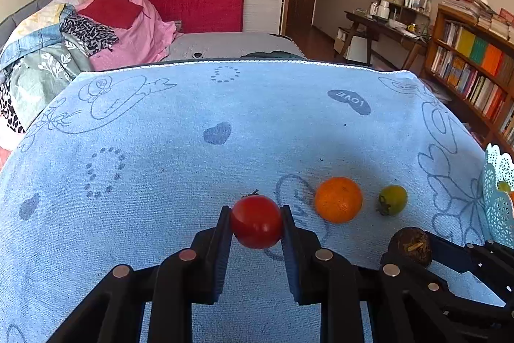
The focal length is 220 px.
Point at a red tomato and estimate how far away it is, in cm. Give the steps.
Location: (254, 217)
Edges: (253, 195), (258, 248)
Span in the image = √((258 - 253)² + (248 - 195)²) = 53 px
Real span ≈ 2.7 cm
Depth = focal length · real span / span in the image = 220 · 2.7 / 53 = 11.2 cm
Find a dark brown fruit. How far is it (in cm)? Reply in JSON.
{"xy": [410, 242], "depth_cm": 11.8}
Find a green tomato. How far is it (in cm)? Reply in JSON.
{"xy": [392, 196], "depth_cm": 16.9}
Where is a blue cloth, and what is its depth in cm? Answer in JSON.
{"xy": [133, 162], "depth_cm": 19.9}
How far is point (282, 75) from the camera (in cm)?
37.2
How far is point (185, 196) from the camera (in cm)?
18.0
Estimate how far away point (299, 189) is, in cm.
19.6
